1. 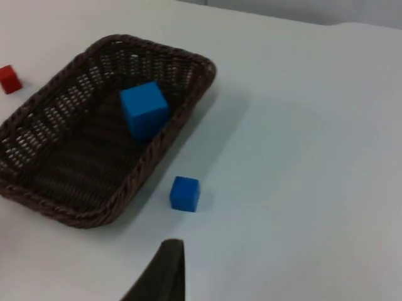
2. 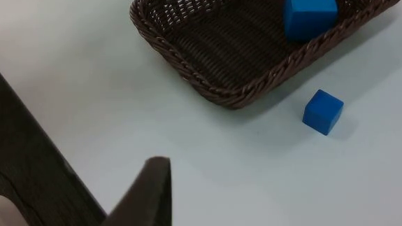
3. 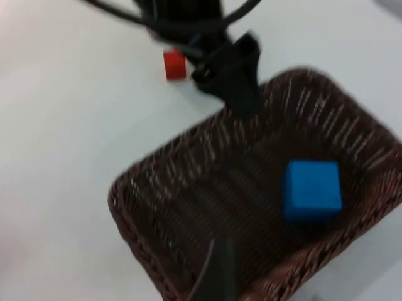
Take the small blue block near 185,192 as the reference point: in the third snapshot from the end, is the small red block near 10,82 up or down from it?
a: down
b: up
b: up
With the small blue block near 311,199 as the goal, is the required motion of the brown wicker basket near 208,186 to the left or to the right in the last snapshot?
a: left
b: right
b: right
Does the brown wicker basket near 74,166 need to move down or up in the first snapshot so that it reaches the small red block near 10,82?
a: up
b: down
a: up
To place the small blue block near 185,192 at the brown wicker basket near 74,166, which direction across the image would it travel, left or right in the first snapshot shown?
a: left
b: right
a: left
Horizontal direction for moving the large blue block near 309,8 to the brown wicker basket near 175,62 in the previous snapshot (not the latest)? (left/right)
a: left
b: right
a: left
